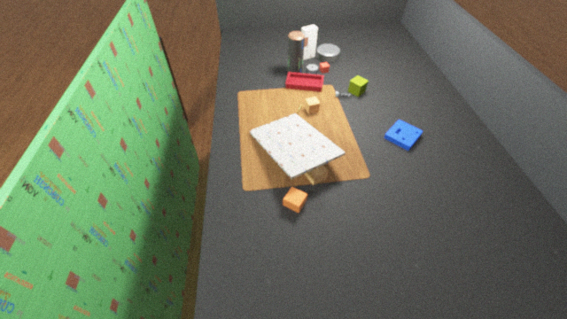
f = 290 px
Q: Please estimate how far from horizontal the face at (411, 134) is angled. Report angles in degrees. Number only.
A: 1
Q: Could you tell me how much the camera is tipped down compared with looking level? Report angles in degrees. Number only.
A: 49
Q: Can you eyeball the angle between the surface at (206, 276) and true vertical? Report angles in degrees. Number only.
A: 90
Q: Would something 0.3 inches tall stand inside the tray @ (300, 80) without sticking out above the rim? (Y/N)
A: Y
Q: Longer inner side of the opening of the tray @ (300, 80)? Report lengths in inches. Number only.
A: 4.2
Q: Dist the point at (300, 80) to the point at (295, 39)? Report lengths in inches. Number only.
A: 5.1
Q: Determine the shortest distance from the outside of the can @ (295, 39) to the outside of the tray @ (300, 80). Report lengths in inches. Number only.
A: 0.6
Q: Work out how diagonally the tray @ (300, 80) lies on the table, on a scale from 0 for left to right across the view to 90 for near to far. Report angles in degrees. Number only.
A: 9
